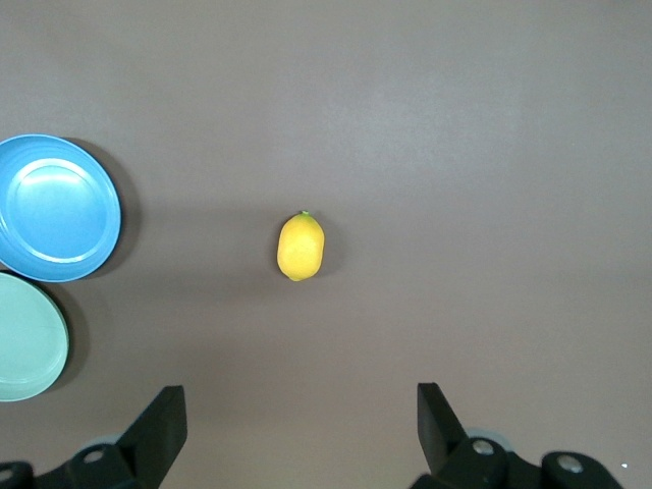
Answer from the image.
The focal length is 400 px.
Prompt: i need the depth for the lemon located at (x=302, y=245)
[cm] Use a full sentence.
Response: The z-distance from the camera to the lemon located at (x=302, y=245) is 49.0 cm.

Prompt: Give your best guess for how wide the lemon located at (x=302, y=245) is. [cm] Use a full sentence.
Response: To fit around the lemon located at (x=302, y=245), the fingers should spread 6.0 cm.

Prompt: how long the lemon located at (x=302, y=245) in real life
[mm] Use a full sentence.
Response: Lengthwise, the lemon located at (x=302, y=245) comes in at around 88 mm.

